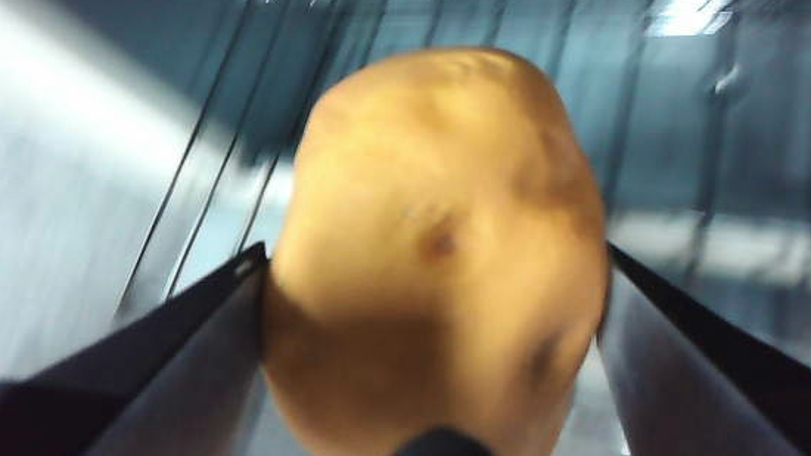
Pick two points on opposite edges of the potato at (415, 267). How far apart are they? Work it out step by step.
Physical span ≈ 5.6 cm
Opposite edges: (270, 267), (608, 267)
Span in pixels = 608 − 270 = 338 px
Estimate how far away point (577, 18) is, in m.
0.260
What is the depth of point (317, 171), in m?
0.109
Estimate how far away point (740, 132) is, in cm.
21.9
